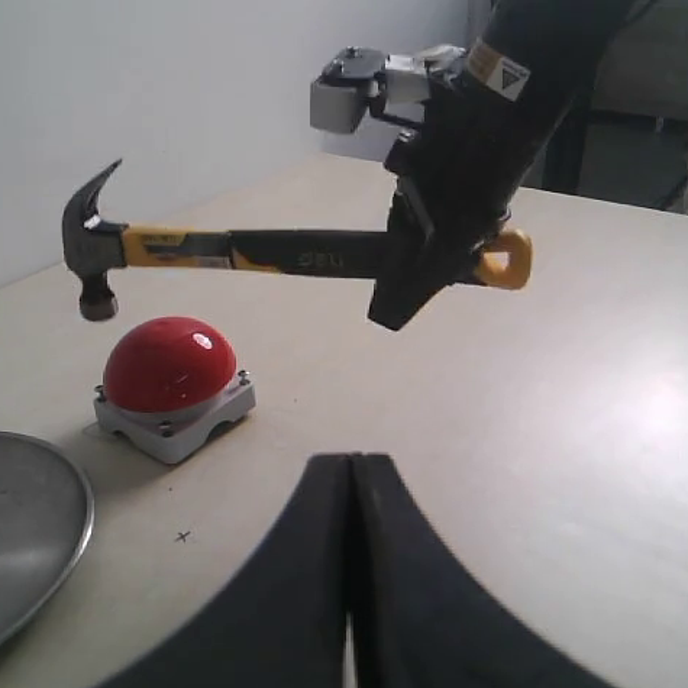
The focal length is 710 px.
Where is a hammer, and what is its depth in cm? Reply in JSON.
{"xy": [97, 245], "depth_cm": 38.6}
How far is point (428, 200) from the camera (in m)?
0.325
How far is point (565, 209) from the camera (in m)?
0.920
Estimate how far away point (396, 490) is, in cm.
10.2
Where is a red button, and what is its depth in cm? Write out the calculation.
Location: (171, 362)
Edge pixels: (106, 365), (235, 365)
Size in pixels = 235 − 106 = 129 px
Real size ≈ 8.8 cm
Distance = focal length × real size ÷ size in pixels = 710 × 8.8 ÷ 129 = 48.4 cm
